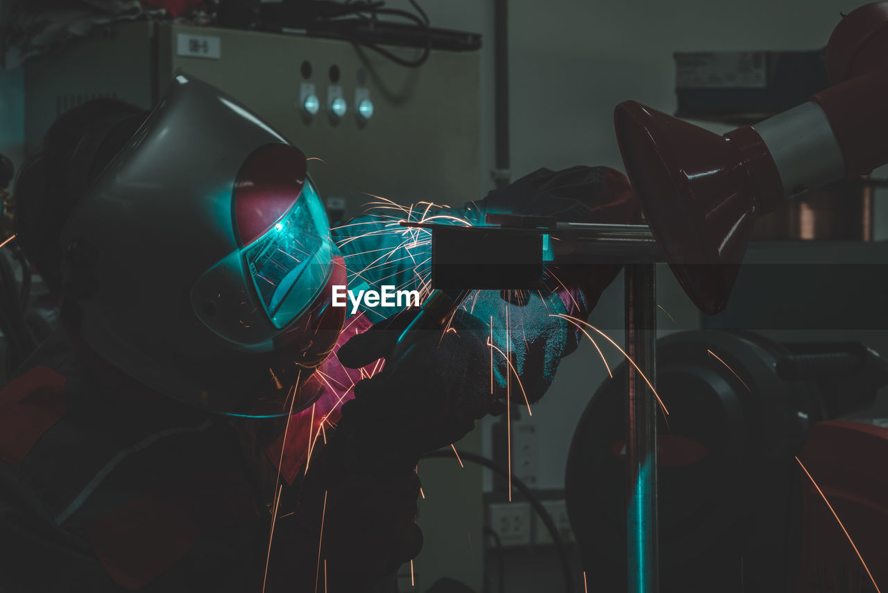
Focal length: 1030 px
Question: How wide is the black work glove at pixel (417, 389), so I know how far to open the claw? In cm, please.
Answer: It measures about 15.6 centimetres.

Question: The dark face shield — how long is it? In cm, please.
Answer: Maybe 13.7 centimetres.

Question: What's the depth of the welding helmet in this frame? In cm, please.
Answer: Somewhere near 92.6 centimetres.

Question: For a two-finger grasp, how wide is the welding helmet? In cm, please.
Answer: I'd put it at 24.6 centimetres.

